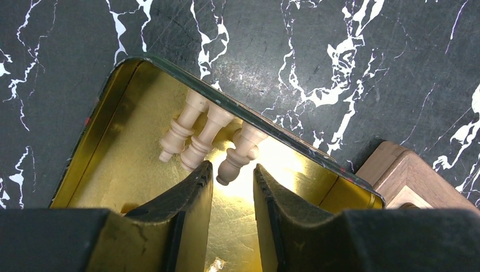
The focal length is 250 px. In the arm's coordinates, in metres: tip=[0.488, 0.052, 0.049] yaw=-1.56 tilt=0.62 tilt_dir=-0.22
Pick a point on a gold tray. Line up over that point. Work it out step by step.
Gold tray: at (117, 175)
Spot straight below the gripper: (231, 167)
Offset right in the image: about -0.075 m
Offset up in the image: about -0.013 m
Image right, in the arm's axes = (cos(yaw), sin(yaw)) = (cos(-1.56), sin(-1.56)) = (0.011, -1.000)
Image up, in the arm's axes = (-sin(yaw), cos(yaw)) = (1.000, 0.011)
Move = offset right * image right + offset up * image up = -0.075 * (0.011, -1.000) + (-0.013) * (1.000, 0.011) = (-0.014, 0.075) m
New position = tip + move = (0.488, 0.052) + (-0.014, 0.075) = (0.474, 0.127) m
Distance to move = sqrt((-0.014)^2 + 0.075^2) = 0.076 m
Lined up already (within 0.02 m)? 0.076 >= 0.02, so no
